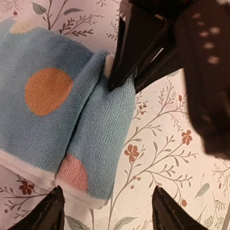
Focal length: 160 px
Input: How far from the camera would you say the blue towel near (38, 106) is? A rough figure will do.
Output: 5 inches.
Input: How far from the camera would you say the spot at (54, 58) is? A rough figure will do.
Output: 5 inches.
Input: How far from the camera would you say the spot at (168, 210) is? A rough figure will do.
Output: 3 inches.
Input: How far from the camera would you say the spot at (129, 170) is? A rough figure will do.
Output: 6 inches.
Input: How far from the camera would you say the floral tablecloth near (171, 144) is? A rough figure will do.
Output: 7 inches.
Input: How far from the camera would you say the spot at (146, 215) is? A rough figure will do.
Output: 6 inches.
